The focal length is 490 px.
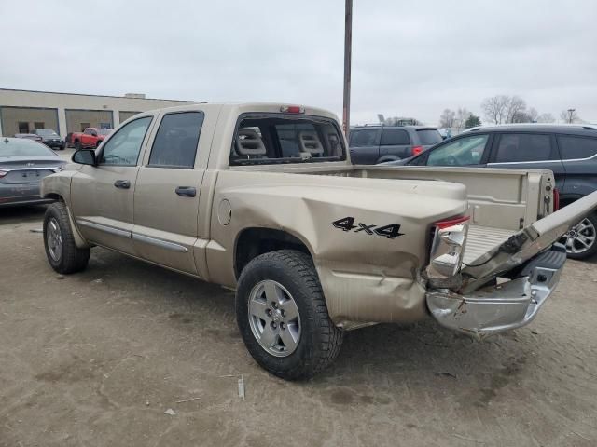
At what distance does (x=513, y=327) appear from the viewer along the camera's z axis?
2.75 meters

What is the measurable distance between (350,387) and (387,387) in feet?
0.78

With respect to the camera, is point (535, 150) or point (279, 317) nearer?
point (279, 317)

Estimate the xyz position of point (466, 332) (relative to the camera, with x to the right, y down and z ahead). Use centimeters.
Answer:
(91, 59, 268)

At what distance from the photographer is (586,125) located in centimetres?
653

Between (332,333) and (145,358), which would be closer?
(332,333)

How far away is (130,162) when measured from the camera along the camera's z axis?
450 cm

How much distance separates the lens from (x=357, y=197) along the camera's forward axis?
2.75 m

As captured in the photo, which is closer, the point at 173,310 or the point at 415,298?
the point at 415,298

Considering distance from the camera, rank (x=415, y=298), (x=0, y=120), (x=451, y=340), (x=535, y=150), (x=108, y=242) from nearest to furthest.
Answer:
(x=415, y=298) → (x=451, y=340) → (x=108, y=242) → (x=535, y=150) → (x=0, y=120)

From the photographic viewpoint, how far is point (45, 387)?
10.2 feet

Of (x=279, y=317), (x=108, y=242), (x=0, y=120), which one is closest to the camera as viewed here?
(x=279, y=317)

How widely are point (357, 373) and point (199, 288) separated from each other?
225cm

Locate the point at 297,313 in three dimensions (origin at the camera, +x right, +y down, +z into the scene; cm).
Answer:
(-1, 55, 302)

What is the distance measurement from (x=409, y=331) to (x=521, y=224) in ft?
4.00

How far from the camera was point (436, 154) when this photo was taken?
24.5ft

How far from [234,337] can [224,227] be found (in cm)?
95

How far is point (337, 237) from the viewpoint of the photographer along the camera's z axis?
277 centimetres

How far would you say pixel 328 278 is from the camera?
2840 millimetres

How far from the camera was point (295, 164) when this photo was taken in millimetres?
4301

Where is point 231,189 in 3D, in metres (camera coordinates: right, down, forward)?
(-0.46, -0.24, 3.43)

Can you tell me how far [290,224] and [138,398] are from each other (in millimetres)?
1393

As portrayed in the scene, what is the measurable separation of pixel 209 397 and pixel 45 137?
133 ft
